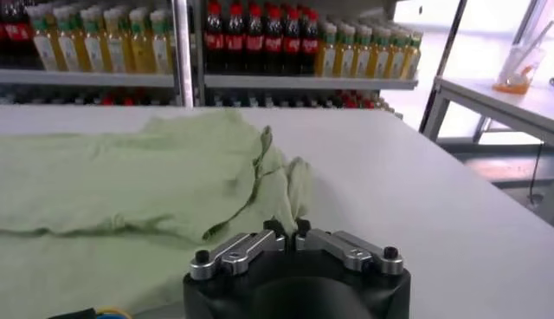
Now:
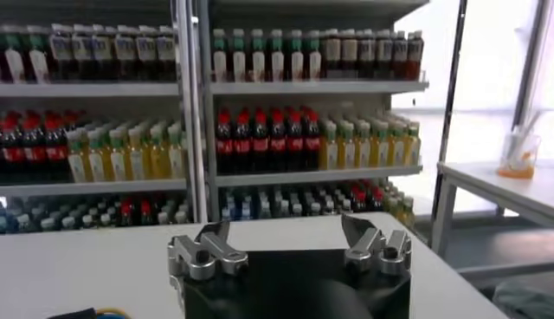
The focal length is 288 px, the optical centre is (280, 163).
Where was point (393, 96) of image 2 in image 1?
[398, 3]
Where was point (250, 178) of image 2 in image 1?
[242, 79]
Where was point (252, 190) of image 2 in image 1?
[241, 95]
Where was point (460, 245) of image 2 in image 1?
hidden
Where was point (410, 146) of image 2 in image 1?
[410, 58]
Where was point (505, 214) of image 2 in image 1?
[480, 142]
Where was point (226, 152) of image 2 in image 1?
[216, 48]
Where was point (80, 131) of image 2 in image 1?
[44, 7]
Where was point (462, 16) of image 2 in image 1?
out of view
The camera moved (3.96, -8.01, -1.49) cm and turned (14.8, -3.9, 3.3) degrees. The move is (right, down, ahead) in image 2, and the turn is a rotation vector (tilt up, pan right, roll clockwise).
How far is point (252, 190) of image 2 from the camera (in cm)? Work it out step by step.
Same point in image 1: (241, 95)
Lens distortion: small
With the camera's turn undone = (241, 95) rotated by (-14.8, 3.9, -3.3) degrees = (260, 173)
Disparity in y = 173 - 190 = -17 px
Pixels from centre = 173 - 163 = 10 px
Depth = (focal length * move down - pixels from centre * move ahead) / disparity = (288 * (-8.01) - 10 * (-1.49)) / (-17) = (-2306.88 - (-14.9)) / (-17) = -2291.98 / (-17) = 134.8 cm
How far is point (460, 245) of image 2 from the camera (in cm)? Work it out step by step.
Same point in image 1: hidden, so can't triangulate
Depth by eye ≈ 193.5 cm
